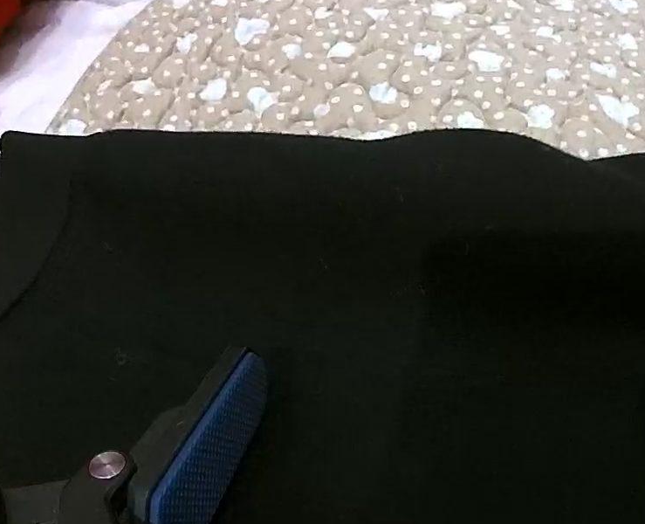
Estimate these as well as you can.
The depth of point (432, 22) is 22.8 cm.
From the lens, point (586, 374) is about 11.5 cm away.
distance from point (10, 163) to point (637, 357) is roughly 21.9 cm
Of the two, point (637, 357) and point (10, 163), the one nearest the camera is point (637, 357).
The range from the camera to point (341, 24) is 23.4 cm.
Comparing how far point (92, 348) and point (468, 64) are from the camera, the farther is point (468, 64).
